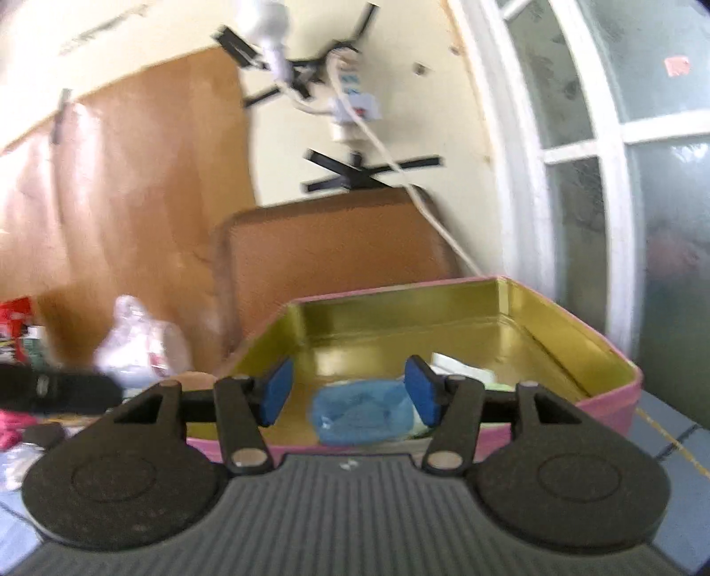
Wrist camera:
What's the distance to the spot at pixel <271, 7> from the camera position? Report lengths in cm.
33.0

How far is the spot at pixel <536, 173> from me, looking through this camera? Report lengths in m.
0.458

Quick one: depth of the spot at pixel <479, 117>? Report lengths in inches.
19.7

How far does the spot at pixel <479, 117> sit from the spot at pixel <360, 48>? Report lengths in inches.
9.5

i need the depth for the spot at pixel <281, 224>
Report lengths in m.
0.467

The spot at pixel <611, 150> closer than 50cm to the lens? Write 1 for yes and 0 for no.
1

